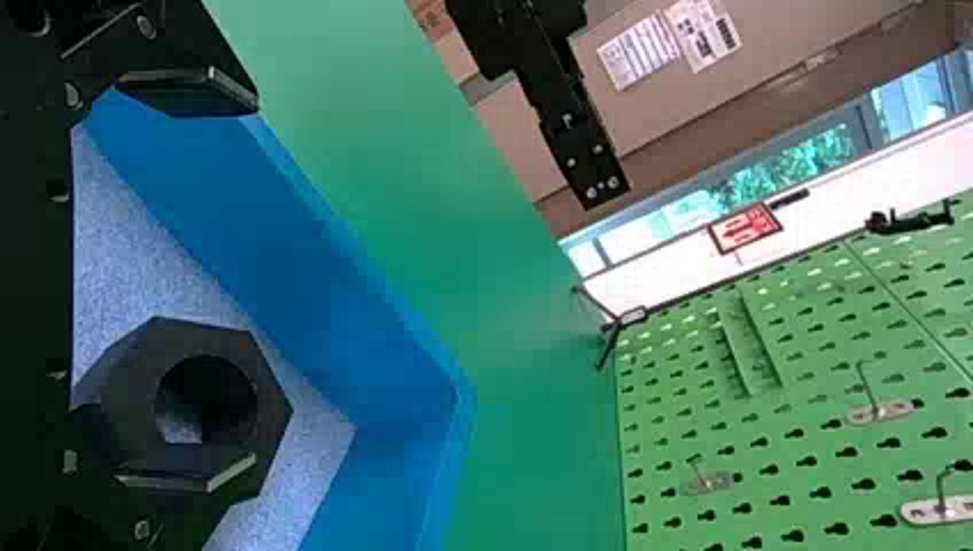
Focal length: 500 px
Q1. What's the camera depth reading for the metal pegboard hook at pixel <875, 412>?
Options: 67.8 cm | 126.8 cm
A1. 67.8 cm

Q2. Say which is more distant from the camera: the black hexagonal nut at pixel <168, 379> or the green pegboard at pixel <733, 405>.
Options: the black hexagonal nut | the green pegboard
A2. the green pegboard

